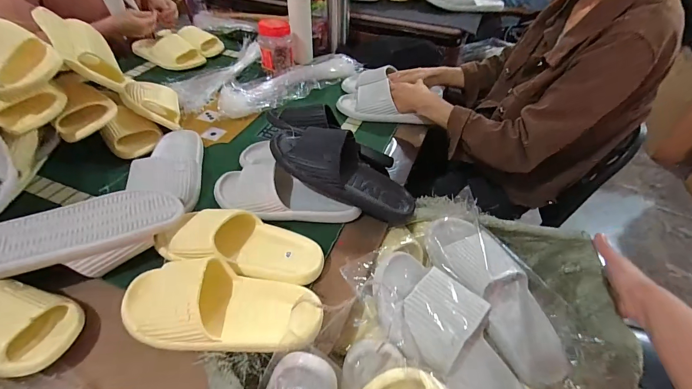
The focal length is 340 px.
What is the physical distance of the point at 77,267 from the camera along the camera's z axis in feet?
1.506

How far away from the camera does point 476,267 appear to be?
1.595ft

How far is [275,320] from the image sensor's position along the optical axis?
1.472 feet

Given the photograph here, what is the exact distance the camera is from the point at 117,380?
42.5cm

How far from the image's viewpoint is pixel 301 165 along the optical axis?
0.567 meters

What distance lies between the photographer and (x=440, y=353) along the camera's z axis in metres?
0.424

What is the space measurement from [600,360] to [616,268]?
13.4cm

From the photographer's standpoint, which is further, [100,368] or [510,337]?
[510,337]

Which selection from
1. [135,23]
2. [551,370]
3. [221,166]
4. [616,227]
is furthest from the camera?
[616,227]

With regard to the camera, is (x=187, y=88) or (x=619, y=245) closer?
(x=187, y=88)

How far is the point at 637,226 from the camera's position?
154.3 cm

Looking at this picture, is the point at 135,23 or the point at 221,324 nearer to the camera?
the point at 221,324

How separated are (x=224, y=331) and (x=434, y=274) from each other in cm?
29.2

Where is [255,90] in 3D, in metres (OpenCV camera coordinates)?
(-0.230, -0.265, 0.855)

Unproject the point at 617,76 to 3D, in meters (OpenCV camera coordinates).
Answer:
(0.453, -0.197, 0.556)

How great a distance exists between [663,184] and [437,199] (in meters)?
1.818

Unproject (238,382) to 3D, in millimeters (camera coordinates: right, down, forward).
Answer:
(-131, 228, 409)

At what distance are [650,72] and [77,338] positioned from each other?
948mm

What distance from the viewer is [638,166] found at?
5.914 feet

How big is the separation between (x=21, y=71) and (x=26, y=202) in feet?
0.738

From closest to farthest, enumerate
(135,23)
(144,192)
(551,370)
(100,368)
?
(100,368), (551,370), (144,192), (135,23)

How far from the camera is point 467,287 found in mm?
480

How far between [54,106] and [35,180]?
0.154m
